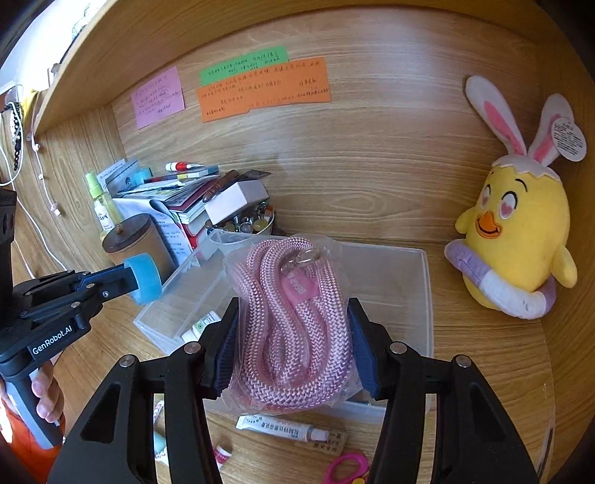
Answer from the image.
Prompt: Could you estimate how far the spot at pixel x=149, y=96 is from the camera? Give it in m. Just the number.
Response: 0.298

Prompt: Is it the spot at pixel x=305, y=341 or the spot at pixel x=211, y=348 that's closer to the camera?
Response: spot at pixel x=211, y=348

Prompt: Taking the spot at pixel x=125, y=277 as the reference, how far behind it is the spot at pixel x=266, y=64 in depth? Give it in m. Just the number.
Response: 0.097

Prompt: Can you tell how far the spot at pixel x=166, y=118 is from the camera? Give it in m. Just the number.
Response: 0.325

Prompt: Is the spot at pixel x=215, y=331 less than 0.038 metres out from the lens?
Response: no

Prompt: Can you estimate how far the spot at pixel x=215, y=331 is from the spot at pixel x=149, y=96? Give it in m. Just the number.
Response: 0.450

